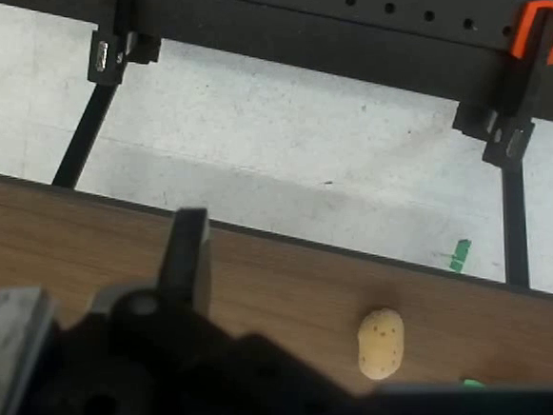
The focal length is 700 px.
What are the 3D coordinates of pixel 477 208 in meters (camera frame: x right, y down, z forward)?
(0.375, 0.002, 1.305)

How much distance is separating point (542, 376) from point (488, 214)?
2.385 ft

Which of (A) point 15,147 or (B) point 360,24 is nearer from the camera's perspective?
(B) point 360,24

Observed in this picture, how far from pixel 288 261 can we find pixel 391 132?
725 mm

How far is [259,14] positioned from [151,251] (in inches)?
9.23

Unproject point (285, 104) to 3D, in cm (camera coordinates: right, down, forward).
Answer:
(1.6, -19.0, 126.7)

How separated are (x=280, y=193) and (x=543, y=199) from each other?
0.485 metres

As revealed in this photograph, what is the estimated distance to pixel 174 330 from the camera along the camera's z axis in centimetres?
10.9

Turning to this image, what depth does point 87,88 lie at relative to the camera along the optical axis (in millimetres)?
1298

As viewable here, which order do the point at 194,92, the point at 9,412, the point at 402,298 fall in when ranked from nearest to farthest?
the point at 9,412 → the point at 402,298 → the point at 194,92

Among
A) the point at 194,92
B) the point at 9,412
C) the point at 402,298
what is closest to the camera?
the point at 9,412

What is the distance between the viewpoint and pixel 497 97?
47.1 centimetres

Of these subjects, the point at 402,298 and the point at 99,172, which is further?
the point at 99,172

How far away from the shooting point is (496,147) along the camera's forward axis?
46.2 centimetres

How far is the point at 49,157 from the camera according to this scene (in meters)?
1.357

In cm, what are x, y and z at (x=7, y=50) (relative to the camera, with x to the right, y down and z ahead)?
(-50.1, -29.2, 128.5)

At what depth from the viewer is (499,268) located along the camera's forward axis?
4.405 feet

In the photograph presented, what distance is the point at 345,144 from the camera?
1.283 metres

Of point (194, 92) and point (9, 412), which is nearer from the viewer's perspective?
point (9, 412)

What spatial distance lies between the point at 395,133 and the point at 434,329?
0.708 m

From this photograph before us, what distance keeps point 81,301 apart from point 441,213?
84.6 cm

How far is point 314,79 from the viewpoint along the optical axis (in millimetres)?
1243

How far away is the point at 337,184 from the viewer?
1314 mm
